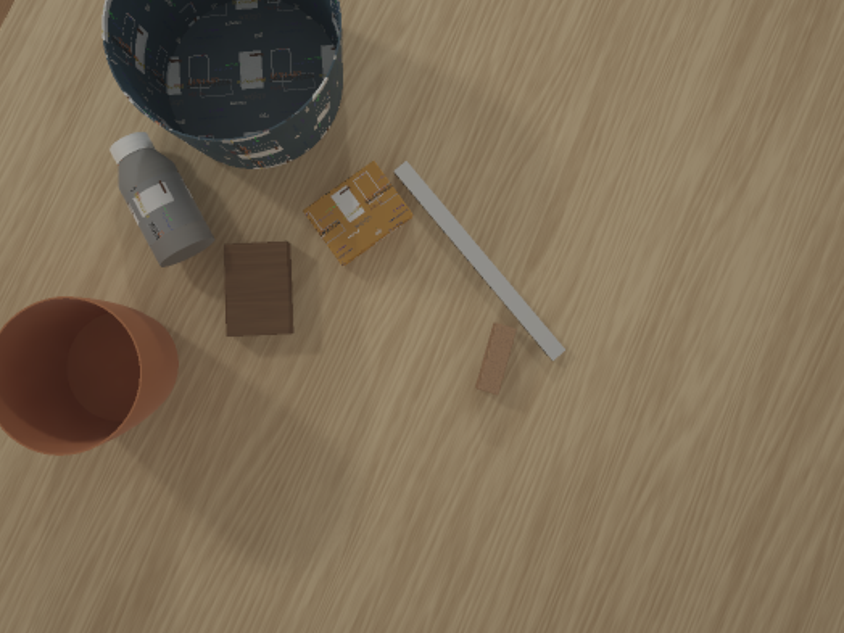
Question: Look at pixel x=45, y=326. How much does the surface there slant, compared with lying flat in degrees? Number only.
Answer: 87

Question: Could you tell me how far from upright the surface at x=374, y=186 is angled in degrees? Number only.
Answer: 90

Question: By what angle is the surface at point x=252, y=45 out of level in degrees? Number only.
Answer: 0

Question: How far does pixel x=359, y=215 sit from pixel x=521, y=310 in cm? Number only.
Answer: 14

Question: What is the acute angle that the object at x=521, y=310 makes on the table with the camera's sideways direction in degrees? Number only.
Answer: 50

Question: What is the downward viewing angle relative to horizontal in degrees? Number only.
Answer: 88

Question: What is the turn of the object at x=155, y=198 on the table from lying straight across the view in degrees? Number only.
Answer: 61

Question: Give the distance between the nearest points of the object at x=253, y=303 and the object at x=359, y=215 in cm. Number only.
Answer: 2

